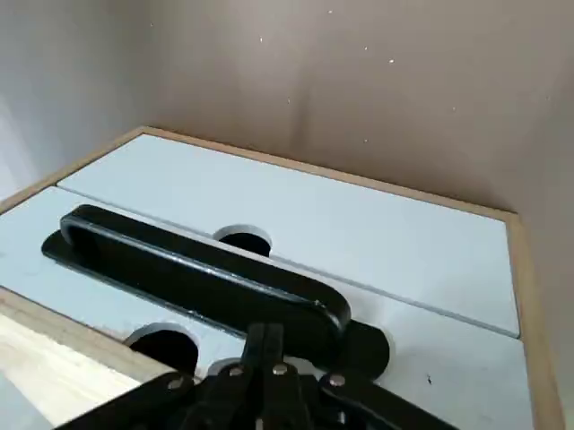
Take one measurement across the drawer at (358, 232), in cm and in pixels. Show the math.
True span ≈ 31.7 cm
Edges: (110, 154), (511, 280)
Span in the image = √((511 − 110)² + (280 − 154)²) = 420 px
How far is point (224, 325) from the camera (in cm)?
17.3
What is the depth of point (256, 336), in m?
0.14
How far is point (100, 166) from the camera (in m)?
0.29
